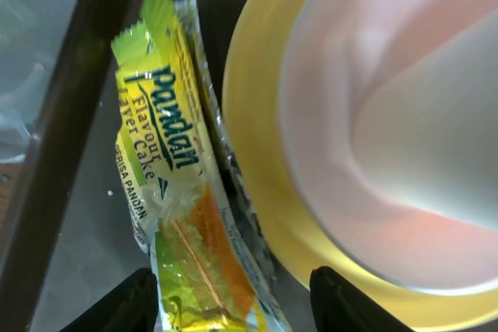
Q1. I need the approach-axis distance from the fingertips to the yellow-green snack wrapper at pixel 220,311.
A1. About 12 mm.

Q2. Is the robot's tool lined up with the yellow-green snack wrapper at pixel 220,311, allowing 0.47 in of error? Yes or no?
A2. No.

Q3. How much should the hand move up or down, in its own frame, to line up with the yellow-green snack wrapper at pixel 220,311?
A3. Down by 26 mm.

